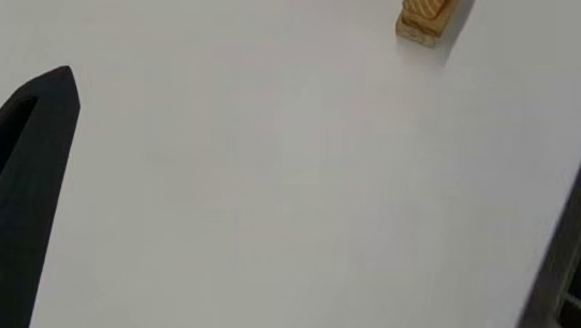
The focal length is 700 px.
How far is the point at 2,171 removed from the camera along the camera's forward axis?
0.310ft

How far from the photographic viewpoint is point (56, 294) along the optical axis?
538 millimetres

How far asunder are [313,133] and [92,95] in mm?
181

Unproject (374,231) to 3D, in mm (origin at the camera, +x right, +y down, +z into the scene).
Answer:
(60, 48, 504)

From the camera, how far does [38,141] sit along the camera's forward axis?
10.4 centimetres

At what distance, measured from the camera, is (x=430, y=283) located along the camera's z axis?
494mm

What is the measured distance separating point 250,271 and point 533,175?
0.703ft

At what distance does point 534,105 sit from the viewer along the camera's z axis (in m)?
0.50

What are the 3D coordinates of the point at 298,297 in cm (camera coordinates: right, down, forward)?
(0.5, 9.5, 50.7)

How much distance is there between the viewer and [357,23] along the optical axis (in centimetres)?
52.4

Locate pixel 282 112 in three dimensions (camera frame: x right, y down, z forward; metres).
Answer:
(-0.006, -0.040, 0.525)

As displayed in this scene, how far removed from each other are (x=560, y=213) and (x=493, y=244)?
2.02 inches

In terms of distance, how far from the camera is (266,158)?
0.52 metres

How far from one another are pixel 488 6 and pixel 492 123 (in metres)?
0.09

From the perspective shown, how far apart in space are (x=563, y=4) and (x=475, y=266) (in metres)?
0.20

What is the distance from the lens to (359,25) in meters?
0.52

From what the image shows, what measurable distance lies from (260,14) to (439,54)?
0.14 m

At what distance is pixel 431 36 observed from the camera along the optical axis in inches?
19.20
